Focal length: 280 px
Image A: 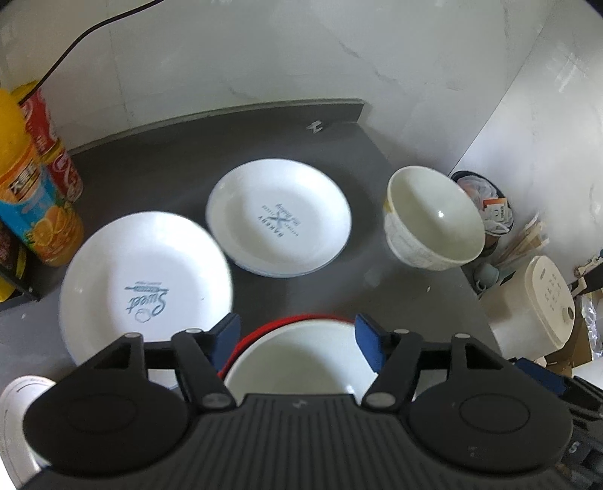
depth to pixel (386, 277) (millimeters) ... 346
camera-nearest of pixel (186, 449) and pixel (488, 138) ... pixel (186, 449)
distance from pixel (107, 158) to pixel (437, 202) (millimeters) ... 508
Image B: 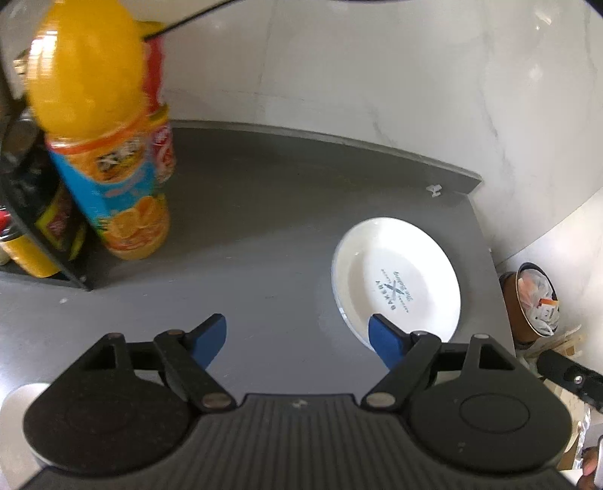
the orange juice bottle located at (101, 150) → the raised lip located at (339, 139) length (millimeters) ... 301
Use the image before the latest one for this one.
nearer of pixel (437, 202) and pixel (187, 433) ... pixel (187, 433)
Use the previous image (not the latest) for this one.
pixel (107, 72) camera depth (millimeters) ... 246
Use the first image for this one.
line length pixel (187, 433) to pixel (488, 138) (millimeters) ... 1016
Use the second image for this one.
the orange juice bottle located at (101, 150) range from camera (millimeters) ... 136
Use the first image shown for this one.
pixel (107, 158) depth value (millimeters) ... 345
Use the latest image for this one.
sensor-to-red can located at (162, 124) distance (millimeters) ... 252
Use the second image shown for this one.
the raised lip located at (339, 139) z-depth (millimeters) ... 360
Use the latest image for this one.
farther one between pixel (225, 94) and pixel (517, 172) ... pixel (517, 172)
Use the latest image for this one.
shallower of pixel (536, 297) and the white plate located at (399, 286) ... white plate located at (399, 286)
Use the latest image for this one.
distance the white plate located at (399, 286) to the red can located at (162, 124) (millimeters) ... 329
